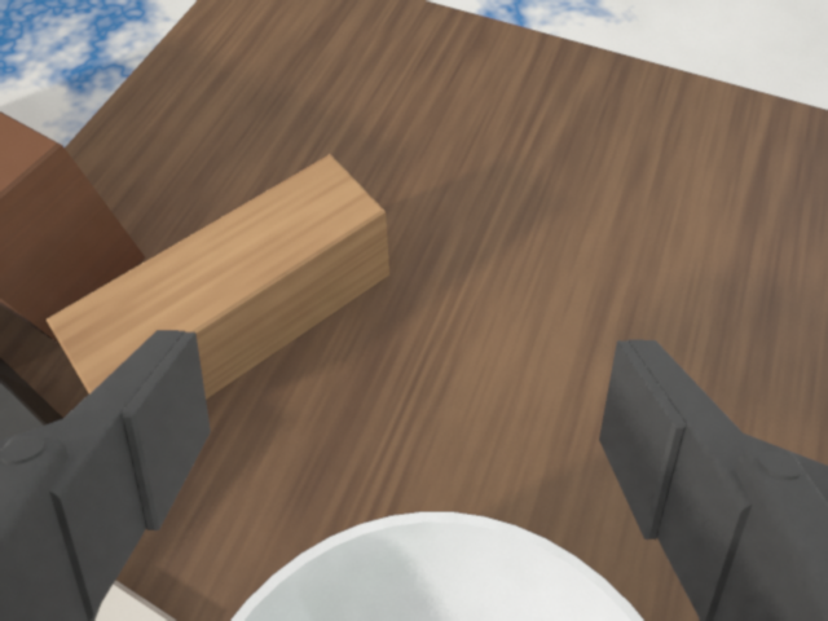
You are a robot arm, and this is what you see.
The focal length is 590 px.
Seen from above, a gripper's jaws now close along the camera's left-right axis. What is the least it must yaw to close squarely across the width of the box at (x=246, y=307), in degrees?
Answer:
51°.
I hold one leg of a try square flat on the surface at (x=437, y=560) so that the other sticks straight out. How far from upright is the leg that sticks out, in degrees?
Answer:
51°.
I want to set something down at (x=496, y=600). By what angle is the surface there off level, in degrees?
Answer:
39°.
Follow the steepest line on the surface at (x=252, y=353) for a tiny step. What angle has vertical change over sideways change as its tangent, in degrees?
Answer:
90°.
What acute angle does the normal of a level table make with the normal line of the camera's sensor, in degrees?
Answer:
27°.
